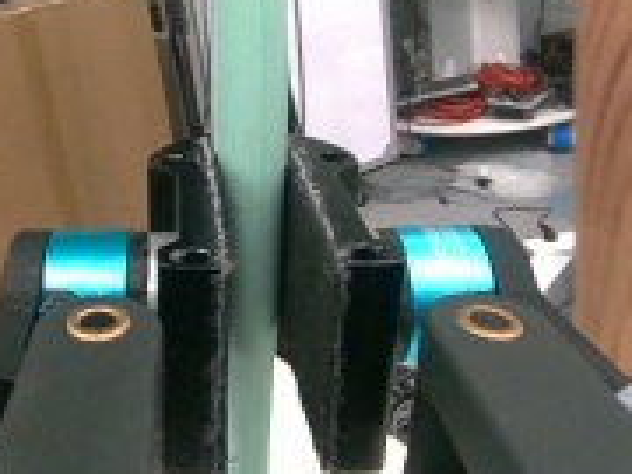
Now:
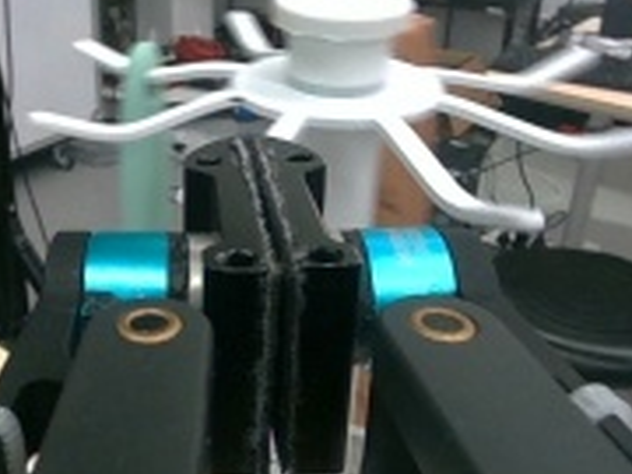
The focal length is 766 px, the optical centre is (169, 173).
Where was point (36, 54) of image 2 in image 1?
[330, 90]
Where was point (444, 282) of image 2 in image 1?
on the gripper
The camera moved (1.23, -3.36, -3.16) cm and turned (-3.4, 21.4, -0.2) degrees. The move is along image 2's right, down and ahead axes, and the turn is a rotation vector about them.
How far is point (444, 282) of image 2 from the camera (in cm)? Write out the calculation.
In image 1: it moves with the camera, so can't triangulate
Depth by eye ≈ 8.3 cm
